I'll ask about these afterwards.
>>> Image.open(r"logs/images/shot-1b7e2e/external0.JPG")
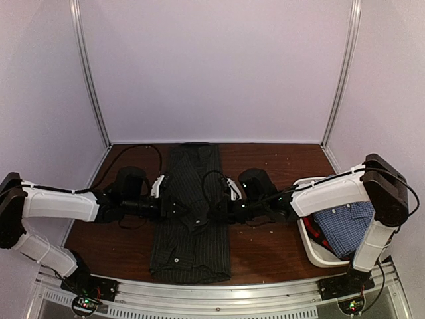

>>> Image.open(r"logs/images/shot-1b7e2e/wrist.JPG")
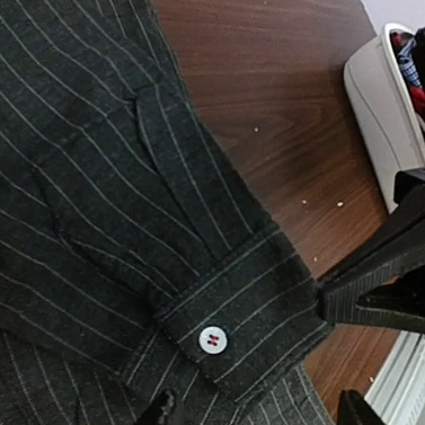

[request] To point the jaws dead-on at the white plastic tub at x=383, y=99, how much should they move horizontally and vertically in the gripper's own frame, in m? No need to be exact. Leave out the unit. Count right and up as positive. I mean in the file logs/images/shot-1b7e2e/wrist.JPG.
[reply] 0.14, 0.04
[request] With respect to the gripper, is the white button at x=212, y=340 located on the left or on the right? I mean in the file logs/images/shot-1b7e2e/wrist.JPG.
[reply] left
